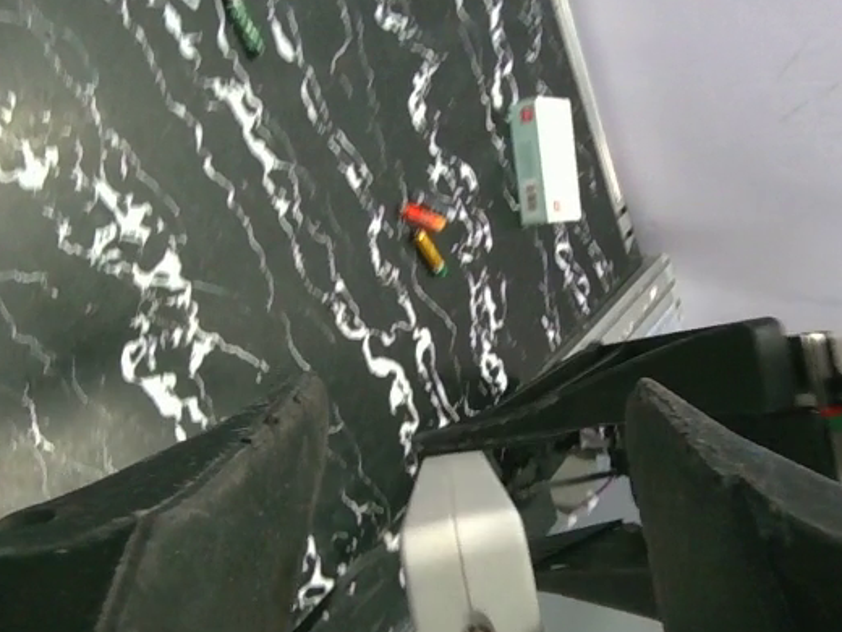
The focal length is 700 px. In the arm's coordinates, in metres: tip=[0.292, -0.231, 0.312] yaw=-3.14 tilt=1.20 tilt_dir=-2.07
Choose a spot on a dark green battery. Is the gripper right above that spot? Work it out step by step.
Dark green battery: pixel (237, 10)
Where the gripper would land: (2, 366)
Offset right in the picture ≈ 0.112 m
Offset up in the picture ≈ 0.220 m
Picture right, in the arm's axes = (cos(yaw), sin(yaw)) = (cos(-3.14), sin(-3.14)) = (-1.000, -0.002)
Picture up, in the arm's axes = (-sin(yaw), cos(yaw)) = (0.002, -1.000)
Move = offset right × picture right + offset up × picture up = 0.112 × (-1.000, -0.002) + 0.220 × (0.002, -1.000) = (-0.112, -0.220) m
New position = tip + move = (0.292, -0.231) + (-0.112, -0.220) = (0.180, -0.451) m
Distance to move = √((-0.112)² + (-0.220)²) = 0.247 m
Lined up (within 0.02 m)? 0.247 ≥ 0.02, so no
